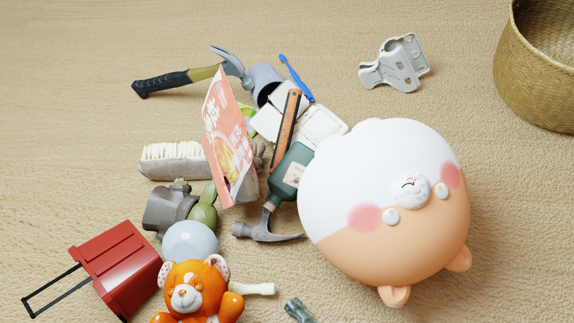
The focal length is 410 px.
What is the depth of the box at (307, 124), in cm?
86.2
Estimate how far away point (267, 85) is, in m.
0.906
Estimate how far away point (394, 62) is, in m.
0.861
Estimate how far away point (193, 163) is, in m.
0.837
